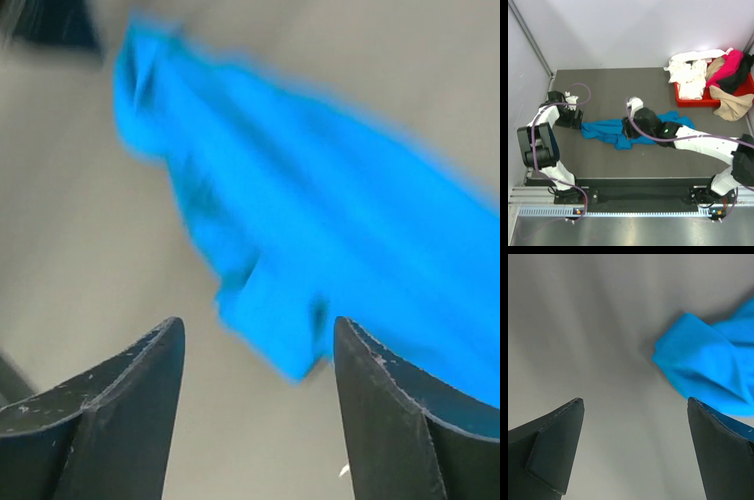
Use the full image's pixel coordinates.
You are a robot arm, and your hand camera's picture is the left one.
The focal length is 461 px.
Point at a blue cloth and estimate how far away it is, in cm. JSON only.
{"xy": [363, 248], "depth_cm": 30.8}
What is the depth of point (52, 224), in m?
0.374
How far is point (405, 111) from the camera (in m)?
0.317
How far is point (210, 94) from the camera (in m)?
0.340
